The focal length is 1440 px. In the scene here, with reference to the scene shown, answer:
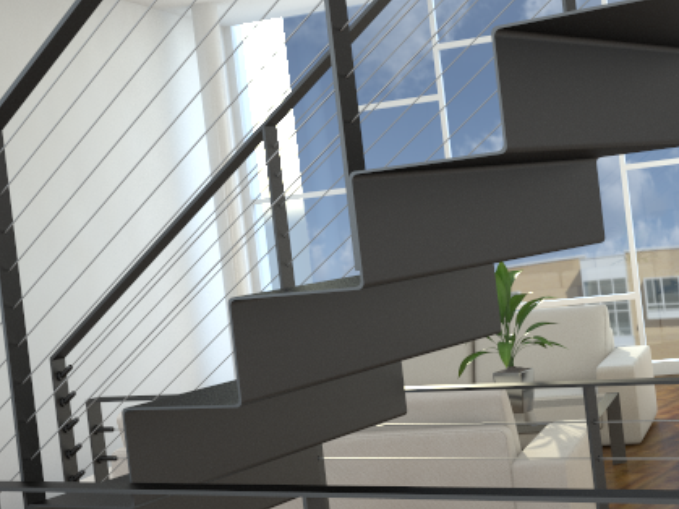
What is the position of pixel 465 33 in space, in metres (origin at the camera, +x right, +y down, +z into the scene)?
(0.75, -1.33, 8.72)

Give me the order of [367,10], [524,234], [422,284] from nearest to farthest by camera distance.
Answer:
1. [524,234]
2. [422,284]
3. [367,10]

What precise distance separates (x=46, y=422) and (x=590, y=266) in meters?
3.66

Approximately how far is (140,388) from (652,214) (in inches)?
126

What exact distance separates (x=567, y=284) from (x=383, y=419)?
5.74m

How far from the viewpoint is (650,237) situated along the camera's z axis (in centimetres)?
850

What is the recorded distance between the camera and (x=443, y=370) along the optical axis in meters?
6.96

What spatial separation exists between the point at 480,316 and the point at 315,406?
38 cm

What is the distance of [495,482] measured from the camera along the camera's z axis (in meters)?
4.22

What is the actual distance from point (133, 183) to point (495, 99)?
2.40 m

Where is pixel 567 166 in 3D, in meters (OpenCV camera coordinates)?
(0.43, -0.17, 2.75)

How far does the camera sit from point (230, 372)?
8580 mm

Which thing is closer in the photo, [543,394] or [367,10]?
[367,10]

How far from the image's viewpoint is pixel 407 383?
23.0 feet

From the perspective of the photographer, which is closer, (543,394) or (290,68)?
(543,394)

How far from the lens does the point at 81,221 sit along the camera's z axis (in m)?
6.87

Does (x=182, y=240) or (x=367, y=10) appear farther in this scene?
(x=182, y=240)

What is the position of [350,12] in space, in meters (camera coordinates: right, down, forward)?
(0.07, -1.50, 8.91)

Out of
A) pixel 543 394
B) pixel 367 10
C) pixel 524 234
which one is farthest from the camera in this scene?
pixel 543 394

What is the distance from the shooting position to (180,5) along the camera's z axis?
8.03 metres

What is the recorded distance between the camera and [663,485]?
17.6 ft

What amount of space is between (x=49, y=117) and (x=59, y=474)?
5.43 ft

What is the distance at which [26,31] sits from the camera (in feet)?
21.4
